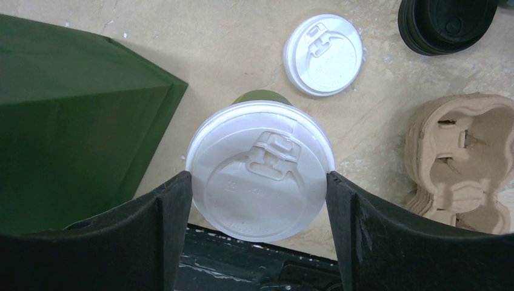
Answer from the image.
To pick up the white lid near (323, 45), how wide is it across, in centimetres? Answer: ~8.7 centimetres
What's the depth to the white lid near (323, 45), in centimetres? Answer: ~28.8 centimetres
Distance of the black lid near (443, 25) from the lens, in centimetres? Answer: ~26.6 centimetres
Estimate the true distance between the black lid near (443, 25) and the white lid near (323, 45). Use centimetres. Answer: ~12.0 centimetres
